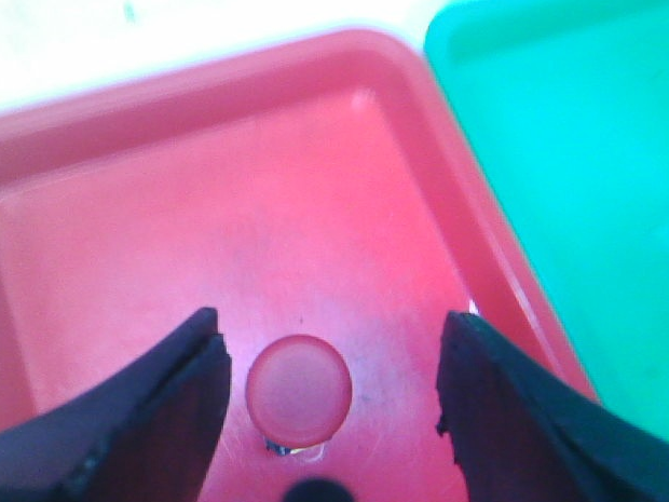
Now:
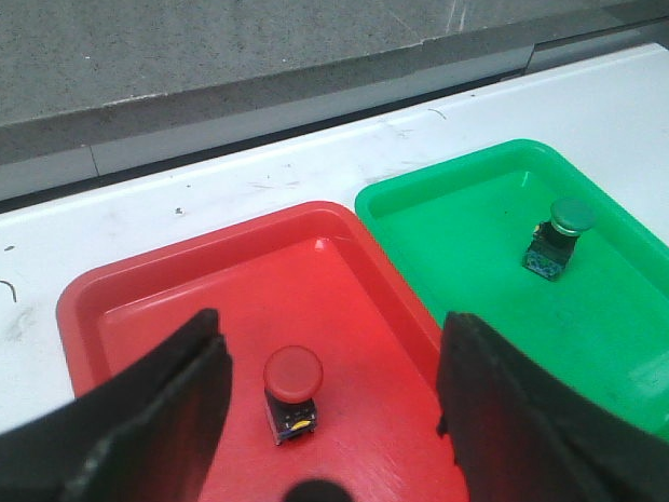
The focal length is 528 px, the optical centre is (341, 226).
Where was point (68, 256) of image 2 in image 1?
out of view
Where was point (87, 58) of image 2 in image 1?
out of view
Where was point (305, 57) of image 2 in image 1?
out of view
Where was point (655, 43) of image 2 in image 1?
out of view
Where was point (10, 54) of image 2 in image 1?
out of view
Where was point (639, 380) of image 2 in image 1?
out of view
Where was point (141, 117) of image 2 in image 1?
out of view
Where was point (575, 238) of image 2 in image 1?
out of view
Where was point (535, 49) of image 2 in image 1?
out of view
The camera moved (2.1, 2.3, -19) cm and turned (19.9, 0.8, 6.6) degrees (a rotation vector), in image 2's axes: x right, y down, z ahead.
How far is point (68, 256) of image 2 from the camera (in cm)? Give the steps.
In image 1: out of view, so can't triangulate
Estimated depth ≈ 47.5 cm
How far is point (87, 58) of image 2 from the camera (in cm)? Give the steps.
In image 1: out of view, so can't triangulate
Estimated depth ≈ 51.5 cm
